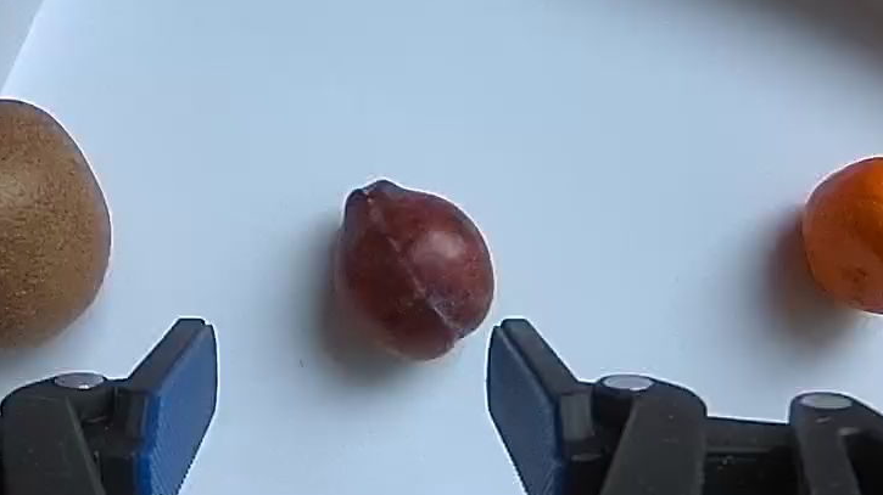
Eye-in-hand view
In standard pixel coordinates, does the dark plum have a larger x-coordinate than the mandarin seen at (x=881, y=234)? Answer in JSON.
Answer:
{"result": "no"}
With x increasing rightward, is the step dx from the mandarin seen at (x=881, y=234) to the image centre positive? Answer in JSON.
Answer:
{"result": "no"}
